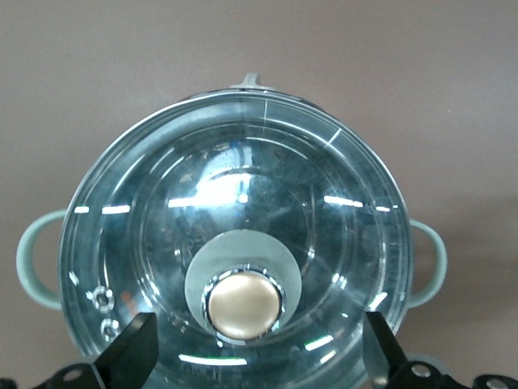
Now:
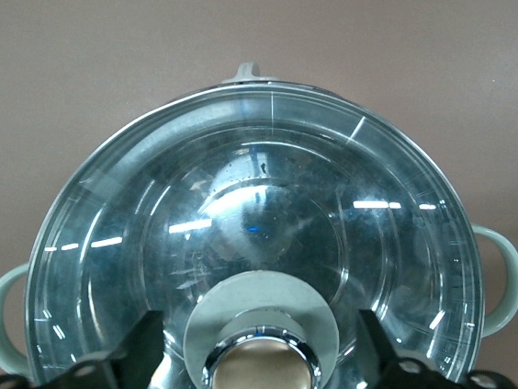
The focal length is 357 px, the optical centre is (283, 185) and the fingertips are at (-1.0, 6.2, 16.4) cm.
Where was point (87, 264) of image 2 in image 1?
[103, 226]
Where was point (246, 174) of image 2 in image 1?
[238, 163]
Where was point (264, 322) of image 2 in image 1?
[249, 263]
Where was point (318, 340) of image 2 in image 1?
[286, 286]
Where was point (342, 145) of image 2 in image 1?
[320, 148]
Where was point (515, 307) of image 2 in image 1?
[437, 286]
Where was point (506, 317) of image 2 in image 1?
[430, 293]
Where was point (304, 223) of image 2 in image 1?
[281, 208]
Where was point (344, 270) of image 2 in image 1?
[311, 251]
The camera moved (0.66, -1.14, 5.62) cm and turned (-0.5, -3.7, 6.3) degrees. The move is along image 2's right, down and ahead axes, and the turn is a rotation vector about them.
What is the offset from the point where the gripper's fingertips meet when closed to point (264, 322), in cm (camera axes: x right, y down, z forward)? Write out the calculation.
In image 1: (249, 263)
Lens distortion: small
Corrected for the turn = (249, 263) rotated by (0.5, 3.7, -6.3) degrees = (281, 261)
Shift in y = 261 - 322 = -61 px
Pixels from centre = 261 - 185 = 76 px
Depth = (focal length * move down - pixels from centre * move ahead) / shift = (357 * (-1.14) - 76 * 5.62) / (-61) = (-406.98 - 427.12) / (-61) = -834.1 / (-61) = 13.7 cm
Right of the camera = (x - centre x) * depth / focal length = (264 - 283) * 13.7 / 357 = -0.7 cm
Down from the camera = (y - centre y) * depth / focal length = (322 - 185) * 13.7 / 357 = 5.3 cm
From the fingertips = (right, down, depth) - fingertips = (-0.7, 5.3, 13.7) - (-1.0, 6.2, 16.4) = (0.3, -0.9, -2.7) cm
Between the fingers? maybe
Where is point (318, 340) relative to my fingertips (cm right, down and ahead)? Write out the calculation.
In image 1: (286, 286)
Lens distortion: small
Corrected for the turn = (286, 286) rotated by (0.5, 3.7, -6.3) degrees = (320, 281)
Shift in y = 281 - 340 = -59 px
Pixels from centre = 281 - 185 = 96 px
Depth = (focal length * move down - pixels from centre * move ahead) / shift = (357 * (-1.14) - 96 * 5.62) / (-59) = (-406.98 - 539.52) / (-59) = -946.5 / (-59) = 16.0 cm
Right of the camera = (x - centre x) * depth / focal length = (318 - 283) * 16.0 / 357 = 1.6 cm
Down from the camera = (y - centre y) * depth / focal length = (340 - 185) * 16.0 / 357 = 6.9 cm
From the fingertips = (right, down, depth) - fingertips = (1.6, 6.9, 16.0) - (-1.0, 6.2, 16.4) = (2.6, 0.7, -0.4) cm
Between the fingers? maybe
